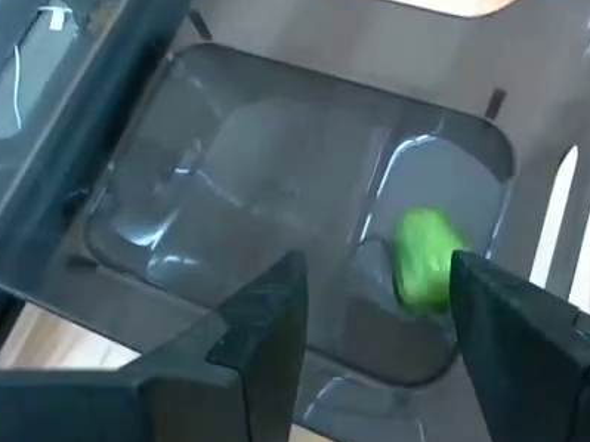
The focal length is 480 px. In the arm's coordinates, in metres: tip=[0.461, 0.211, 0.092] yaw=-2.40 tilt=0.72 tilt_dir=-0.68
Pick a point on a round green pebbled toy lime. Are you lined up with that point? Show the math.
Round green pebbled toy lime: at (426, 240)
Where the gripper would land, going straight down: (392, 312)
Gap right in the picture ≈ 0.014 m
Gap up in the picture ≈ 0.023 m
Picture right, in the arm's axes = (cos(yaw), sin(yaw)) = (cos(-2.40), sin(-2.40)) = (-0.737, -0.675)
Picture up, in the arm's axes = (-sin(yaw), cos(yaw)) = (0.675, -0.737)
Move = gap right × picture right + gap up × picture up = 0.014 × (-0.737, -0.675) + 0.023 × (0.675, -0.737) = (0.005, -0.026) m
Goal = tip + move = (0.461, 0.211) + (0.005, -0.026) = (0.466, 0.185) m
Distance to move = √(0.005² + (-0.026)²) = 0.026 m
Lined up (within 0.02 m)? 0.026 ≥ 0.02, so no
